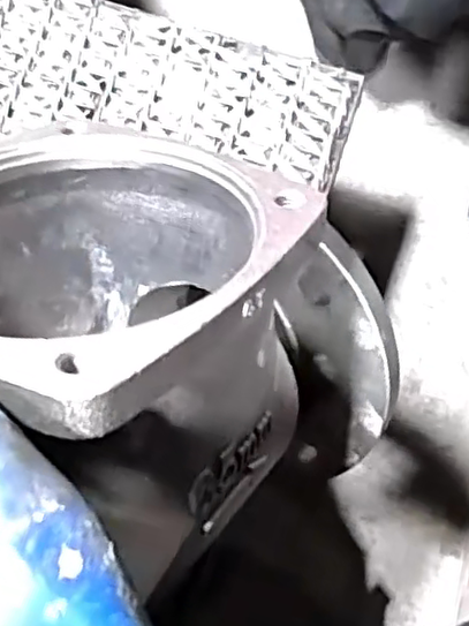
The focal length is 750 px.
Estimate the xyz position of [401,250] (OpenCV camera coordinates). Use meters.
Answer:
(0.155, -0.059, 0.684)

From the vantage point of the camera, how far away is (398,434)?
649mm

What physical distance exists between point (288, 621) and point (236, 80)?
1.357 ft

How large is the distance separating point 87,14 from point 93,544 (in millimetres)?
420

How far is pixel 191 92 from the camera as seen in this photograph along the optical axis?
493 millimetres

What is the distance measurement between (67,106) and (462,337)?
0.391m

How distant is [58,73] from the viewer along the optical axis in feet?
1.648

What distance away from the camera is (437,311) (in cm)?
67.1

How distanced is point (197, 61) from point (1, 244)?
22.5 cm

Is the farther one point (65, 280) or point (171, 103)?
point (171, 103)

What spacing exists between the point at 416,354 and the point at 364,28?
0.925 feet

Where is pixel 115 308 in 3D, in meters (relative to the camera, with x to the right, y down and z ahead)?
(-0.059, -0.003, 0.377)

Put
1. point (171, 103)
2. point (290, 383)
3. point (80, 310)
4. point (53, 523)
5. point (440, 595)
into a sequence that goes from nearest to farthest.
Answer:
point (53, 523) → point (290, 383) → point (80, 310) → point (171, 103) → point (440, 595)

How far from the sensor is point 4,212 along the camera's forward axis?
33.0 centimetres

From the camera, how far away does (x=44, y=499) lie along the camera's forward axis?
0.184 metres

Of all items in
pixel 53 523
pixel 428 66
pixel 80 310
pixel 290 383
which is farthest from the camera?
pixel 428 66

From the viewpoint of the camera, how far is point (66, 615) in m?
0.169

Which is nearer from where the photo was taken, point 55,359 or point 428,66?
point 55,359

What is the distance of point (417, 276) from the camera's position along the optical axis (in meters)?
0.679

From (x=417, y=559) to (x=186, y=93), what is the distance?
419 mm

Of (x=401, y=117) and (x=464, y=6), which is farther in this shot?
(x=401, y=117)

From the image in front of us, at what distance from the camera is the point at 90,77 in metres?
0.500

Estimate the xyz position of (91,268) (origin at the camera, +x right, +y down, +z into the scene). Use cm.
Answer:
(-6.9, -2.2, 36.1)
